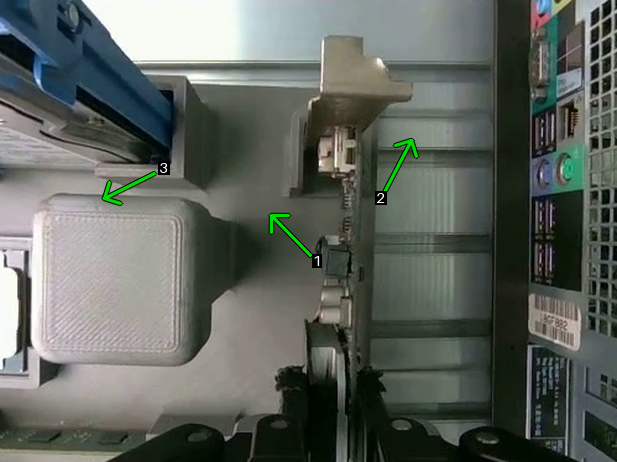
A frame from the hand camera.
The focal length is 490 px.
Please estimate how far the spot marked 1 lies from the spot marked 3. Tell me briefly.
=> Just about 140 millimeters.
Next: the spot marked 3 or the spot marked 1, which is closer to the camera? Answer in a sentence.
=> The spot marked 3 is nearer.
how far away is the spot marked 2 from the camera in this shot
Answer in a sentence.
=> Its depth is about 228 millimeters.
